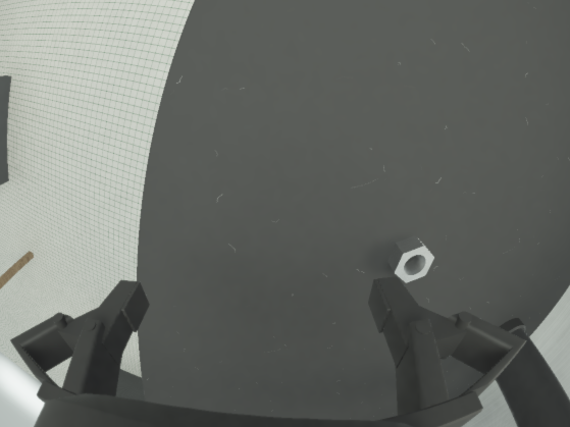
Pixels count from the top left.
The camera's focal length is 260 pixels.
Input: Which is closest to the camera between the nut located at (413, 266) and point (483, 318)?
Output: The nut located at (413, 266).
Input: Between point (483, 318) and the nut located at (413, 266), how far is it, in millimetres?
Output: Around 187 millimetres.
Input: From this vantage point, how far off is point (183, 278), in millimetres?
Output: Around 214 millimetres.
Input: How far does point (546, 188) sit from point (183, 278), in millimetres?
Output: Around 380 millimetres.
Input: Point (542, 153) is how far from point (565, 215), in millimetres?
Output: Around 122 millimetres.
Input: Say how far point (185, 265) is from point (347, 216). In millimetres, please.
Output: Around 138 millimetres.
